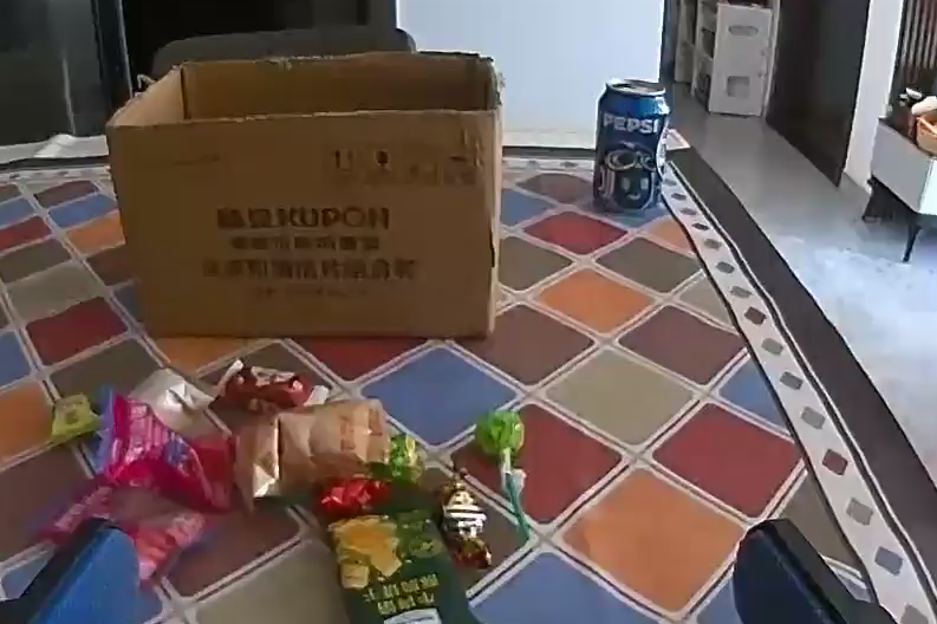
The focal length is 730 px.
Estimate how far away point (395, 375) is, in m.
0.43
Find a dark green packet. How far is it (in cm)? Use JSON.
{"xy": [402, 587], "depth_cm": 27.3}
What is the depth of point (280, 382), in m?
0.39
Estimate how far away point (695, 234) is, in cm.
59.2
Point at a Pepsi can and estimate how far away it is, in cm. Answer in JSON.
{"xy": [632, 112], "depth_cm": 58.3}
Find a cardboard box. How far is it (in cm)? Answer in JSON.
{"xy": [284, 193], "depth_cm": 40.6}
